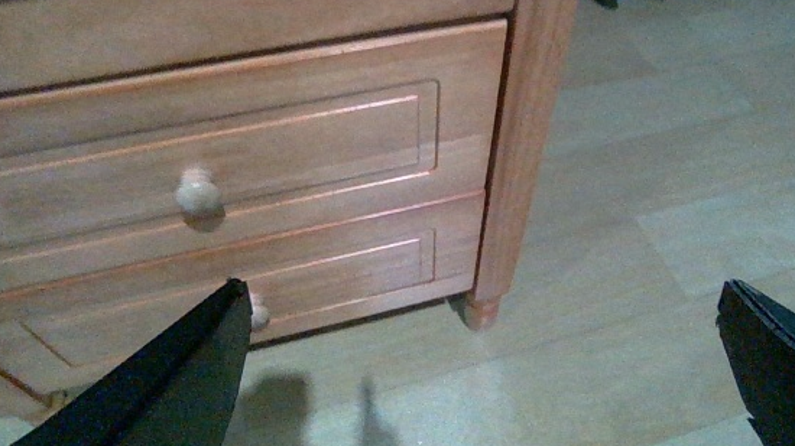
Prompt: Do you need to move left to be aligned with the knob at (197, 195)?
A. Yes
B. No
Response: A. Yes

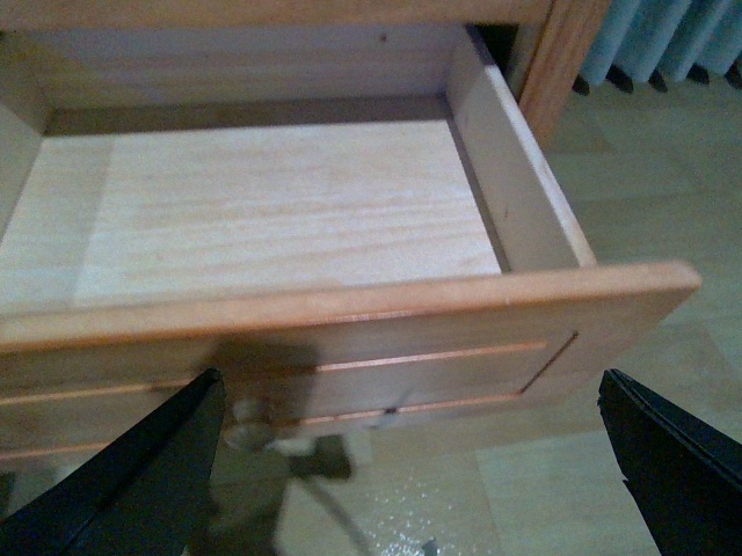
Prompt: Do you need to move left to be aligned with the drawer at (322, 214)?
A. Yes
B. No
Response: A. Yes

